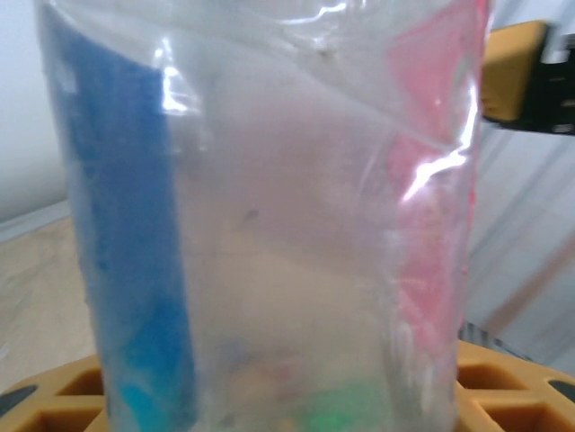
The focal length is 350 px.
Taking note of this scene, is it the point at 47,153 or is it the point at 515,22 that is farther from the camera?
the point at 47,153

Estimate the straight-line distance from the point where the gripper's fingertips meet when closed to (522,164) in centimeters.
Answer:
64.9

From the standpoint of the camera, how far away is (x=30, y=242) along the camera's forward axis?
51.7 cm

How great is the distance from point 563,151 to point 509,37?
47.9 cm

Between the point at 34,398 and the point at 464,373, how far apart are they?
77mm

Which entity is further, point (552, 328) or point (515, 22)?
point (552, 328)

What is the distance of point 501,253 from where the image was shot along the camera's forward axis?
0.652 m

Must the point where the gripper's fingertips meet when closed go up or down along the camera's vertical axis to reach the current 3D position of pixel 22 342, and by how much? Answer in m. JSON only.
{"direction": "down", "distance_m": 0.115}

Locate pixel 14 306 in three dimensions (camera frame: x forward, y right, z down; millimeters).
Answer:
(432, -336, 115)

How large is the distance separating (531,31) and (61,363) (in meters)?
0.526

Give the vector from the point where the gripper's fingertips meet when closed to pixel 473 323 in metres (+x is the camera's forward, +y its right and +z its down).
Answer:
(0.632, 0.396, 0.195)

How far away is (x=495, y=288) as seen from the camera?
0.681 metres

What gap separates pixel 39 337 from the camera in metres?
0.414

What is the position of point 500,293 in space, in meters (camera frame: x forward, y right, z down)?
(0.680, 0.425, 0.157)

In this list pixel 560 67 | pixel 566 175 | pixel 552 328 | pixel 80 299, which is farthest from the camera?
pixel 552 328

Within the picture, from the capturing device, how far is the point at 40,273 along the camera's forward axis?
0.482 meters

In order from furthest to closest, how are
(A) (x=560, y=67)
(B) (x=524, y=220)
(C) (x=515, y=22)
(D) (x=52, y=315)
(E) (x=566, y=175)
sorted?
(B) (x=524, y=220) > (E) (x=566, y=175) > (C) (x=515, y=22) > (D) (x=52, y=315) > (A) (x=560, y=67)

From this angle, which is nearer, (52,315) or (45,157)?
(52,315)

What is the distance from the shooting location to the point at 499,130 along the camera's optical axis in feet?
1.916

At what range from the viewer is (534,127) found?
0.225 m

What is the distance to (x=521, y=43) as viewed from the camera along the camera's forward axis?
0.670 feet

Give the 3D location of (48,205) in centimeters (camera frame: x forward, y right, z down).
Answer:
(65.6, -44.6, -1.5)

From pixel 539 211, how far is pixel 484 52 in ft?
1.741

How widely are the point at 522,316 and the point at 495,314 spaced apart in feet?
0.150

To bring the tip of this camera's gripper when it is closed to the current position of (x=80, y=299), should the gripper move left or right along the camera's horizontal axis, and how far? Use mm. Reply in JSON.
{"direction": "left", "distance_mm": 277}

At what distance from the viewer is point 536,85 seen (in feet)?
0.721
